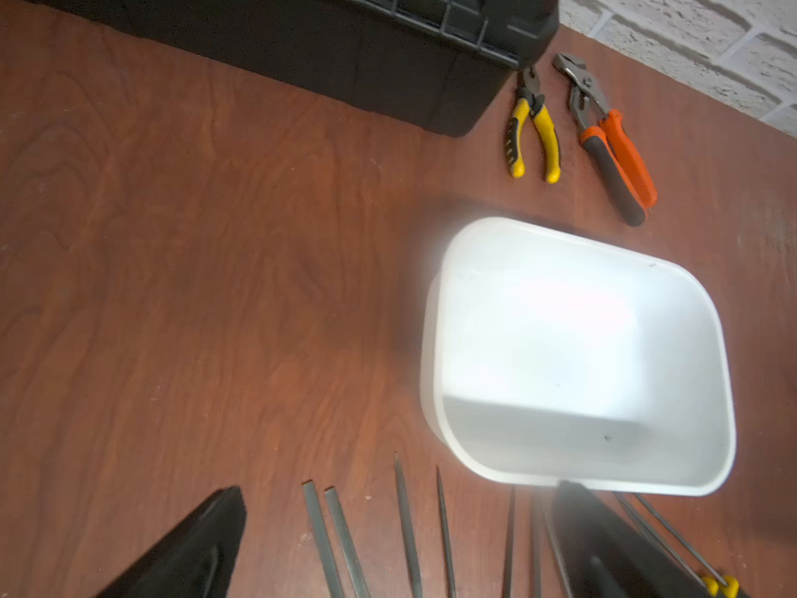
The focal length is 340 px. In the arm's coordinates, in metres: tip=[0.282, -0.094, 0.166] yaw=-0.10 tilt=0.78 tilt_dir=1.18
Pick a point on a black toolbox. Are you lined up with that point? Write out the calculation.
Black toolbox: pixel (414, 58)
Going straight down, the gripper lands at: (340, 441)
Offset right in the image ≈ 0.032 m
Offset up in the image ≈ 0.249 m
Image right, in the arm's axes = (cos(yaw), sin(yaw)) = (cos(-0.10), sin(-0.10)) = (0.995, -0.100)
Image up, in the arm's axes = (-sin(yaw), cos(yaw)) = (0.100, 0.995)
Move = offset right × image right + offset up × image up = 0.032 × (0.995, -0.100) + 0.249 × (0.100, 0.995) = (0.057, 0.245) m
Goal = tip + move = (0.282, -0.094) + (0.057, 0.245) = (0.339, 0.151) m
Length of the move = √(0.057² + 0.245²) = 0.252 m
Lined up (within 0.02 m)? 0.252 ≥ 0.02, so no
